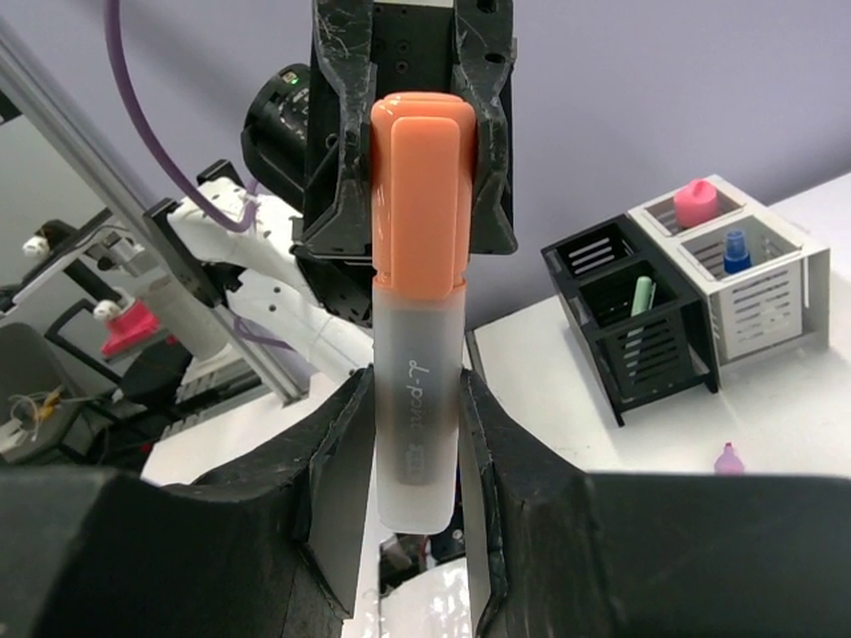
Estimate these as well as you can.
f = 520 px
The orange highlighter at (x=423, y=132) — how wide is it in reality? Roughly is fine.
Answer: Somewhere near 23 mm.
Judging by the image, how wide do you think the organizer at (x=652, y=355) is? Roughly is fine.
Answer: 113 mm, roughly.
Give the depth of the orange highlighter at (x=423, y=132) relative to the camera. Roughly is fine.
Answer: Roughly 112 mm.
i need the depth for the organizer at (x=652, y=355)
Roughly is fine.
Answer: The depth is 514 mm.
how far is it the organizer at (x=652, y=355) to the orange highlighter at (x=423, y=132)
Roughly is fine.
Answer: Just about 463 mm.
